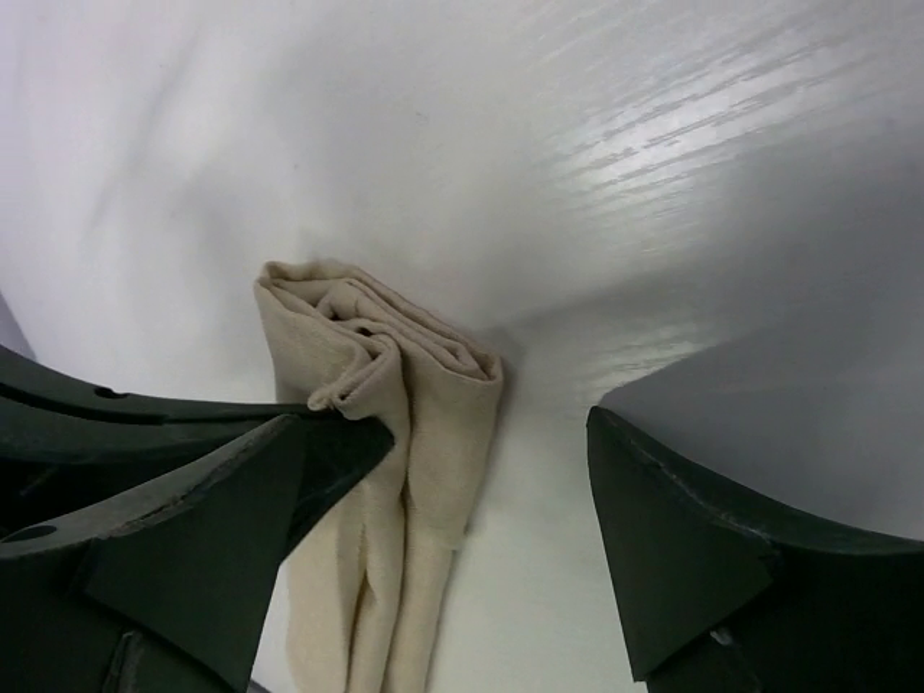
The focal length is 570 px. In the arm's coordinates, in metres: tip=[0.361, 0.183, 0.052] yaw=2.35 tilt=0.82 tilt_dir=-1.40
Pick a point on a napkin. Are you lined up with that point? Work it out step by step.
Napkin: at (435, 420)
Going straight down, the gripper lands at: (480, 402)
Offset right in the image ≈ -0.016 m
Offset up in the image ≈ -0.011 m
Image right, in the arm's axes = (cos(yaw), sin(yaw)) = (cos(2.35), sin(2.35)) = (-0.703, 0.711)
Image up, in the arm's axes = (-sin(yaw), cos(yaw)) = (-0.711, -0.703)
Move = offset right × image right + offset up × image up = -0.016 × (-0.703, 0.711) + (-0.011) × (-0.711, -0.703) = (0.019, -0.004) m
Target = tip + move = (0.361, 0.183) + (0.019, -0.004) = (0.380, 0.179) m
Distance to move = √(0.019² + (-0.004)²) = 0.019 m
Lined up (within 0.02 m)? 0.019 < 0.02, so yes
